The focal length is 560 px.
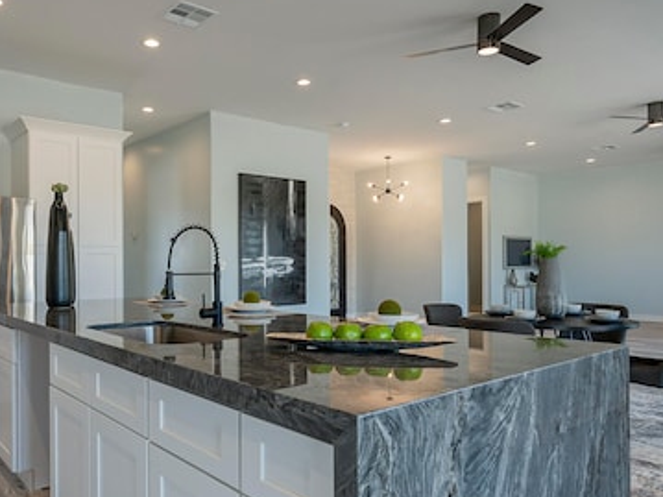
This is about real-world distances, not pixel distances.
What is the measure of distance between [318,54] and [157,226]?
3446mm

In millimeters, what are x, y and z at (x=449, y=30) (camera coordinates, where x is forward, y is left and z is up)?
(4480, -844, 1617)

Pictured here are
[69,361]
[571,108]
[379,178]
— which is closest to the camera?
[69,361]

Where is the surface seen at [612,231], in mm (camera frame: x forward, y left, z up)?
(11319, -5075, 274)

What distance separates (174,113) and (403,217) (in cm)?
480

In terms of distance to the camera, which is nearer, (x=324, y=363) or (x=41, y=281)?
(x=324, y=363)

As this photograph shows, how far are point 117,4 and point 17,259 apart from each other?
2.05 meters

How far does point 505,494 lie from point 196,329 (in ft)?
4.46

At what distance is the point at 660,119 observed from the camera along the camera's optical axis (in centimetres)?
682

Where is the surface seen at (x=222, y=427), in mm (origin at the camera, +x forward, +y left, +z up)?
(1176, 238, -387)

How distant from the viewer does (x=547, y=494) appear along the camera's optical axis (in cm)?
134

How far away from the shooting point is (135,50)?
14.7 feet

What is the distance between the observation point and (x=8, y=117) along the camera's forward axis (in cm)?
476

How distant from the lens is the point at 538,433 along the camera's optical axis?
1.31 m

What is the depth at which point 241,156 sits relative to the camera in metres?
6.71

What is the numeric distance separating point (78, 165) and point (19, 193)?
0.56m

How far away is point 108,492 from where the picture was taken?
1.63 metres

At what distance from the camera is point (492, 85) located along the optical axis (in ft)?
19.3

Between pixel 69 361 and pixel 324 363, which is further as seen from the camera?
pixel 69 361

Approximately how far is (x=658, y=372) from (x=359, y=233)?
724 cm

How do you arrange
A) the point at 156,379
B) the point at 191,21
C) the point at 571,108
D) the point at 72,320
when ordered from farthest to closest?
the point at 571,108 > the point at 191,21 > the point at 72,320 > the point at 156,379

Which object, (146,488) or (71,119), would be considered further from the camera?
(71,119)

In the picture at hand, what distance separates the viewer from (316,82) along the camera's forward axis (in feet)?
18.2
